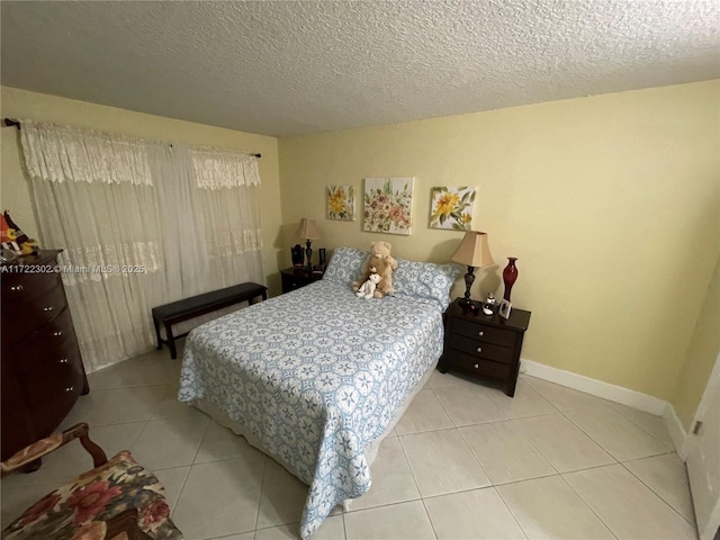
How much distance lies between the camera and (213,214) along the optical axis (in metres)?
3.04

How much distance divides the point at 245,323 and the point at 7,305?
114cm

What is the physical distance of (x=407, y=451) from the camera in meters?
1.74

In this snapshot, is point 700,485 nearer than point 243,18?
No

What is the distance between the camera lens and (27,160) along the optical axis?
74.4 inches

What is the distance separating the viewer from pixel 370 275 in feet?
8.46

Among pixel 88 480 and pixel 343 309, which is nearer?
pixel 88 480

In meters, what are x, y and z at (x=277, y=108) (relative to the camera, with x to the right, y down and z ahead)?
(-0.65, -1.27, 2.25)

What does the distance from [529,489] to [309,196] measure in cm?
323

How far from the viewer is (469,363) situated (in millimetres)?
2311

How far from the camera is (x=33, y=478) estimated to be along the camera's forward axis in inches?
60.1

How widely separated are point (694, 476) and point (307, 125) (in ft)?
12.0

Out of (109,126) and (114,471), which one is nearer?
(114,471)

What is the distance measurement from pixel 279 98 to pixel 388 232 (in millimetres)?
1513

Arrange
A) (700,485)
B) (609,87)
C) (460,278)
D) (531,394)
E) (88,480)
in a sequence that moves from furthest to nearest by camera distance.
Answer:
(460,278)
(531,394)
(609,87)
(700,485)
(88,480)

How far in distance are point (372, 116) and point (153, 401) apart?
286cm

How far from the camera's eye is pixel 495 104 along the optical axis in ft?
6.94

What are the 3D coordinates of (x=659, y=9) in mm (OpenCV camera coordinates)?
(1084, -941, 1029)

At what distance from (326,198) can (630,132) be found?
2.60 metres

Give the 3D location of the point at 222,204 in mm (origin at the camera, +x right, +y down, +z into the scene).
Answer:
(-1502, -717, 3104)

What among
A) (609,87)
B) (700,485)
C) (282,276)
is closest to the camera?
(700,485)

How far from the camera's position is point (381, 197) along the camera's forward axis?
9.51 feet

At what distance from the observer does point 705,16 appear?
3.47 feet
